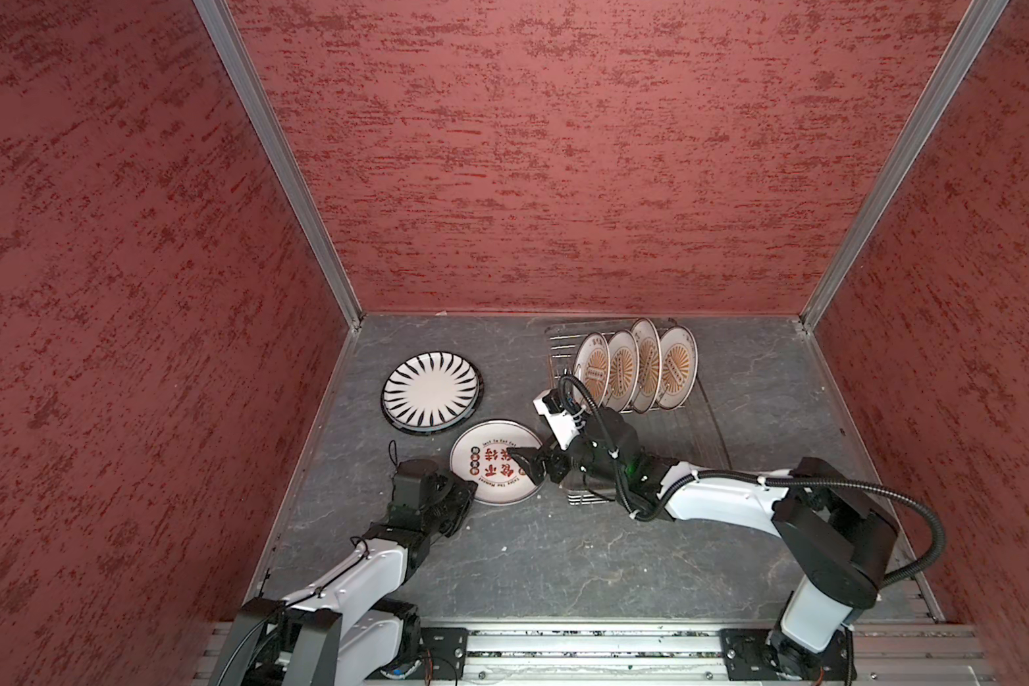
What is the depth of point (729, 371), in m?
1.143
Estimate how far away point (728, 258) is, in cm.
114.2
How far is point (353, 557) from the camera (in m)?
0.572
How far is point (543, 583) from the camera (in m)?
0.826
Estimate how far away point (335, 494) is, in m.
0.931
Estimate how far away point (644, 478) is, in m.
0.676
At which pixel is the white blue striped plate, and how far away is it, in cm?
(431, 391), 106.4 cm
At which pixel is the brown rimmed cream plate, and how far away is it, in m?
(419, 400), 1.042 m
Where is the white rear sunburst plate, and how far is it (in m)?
(680, 355), 1.008 m
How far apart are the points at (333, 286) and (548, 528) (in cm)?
79.3
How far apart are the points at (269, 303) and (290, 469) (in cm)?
34.6
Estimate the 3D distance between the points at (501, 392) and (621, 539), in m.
0.418
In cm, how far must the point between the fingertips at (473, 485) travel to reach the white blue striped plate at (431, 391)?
26.0
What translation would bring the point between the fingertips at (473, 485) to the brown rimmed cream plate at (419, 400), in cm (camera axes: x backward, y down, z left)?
-13.1, -15.2, 14.2
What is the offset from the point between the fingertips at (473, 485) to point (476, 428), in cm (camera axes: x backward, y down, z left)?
-8.4, -9.8, 1.0
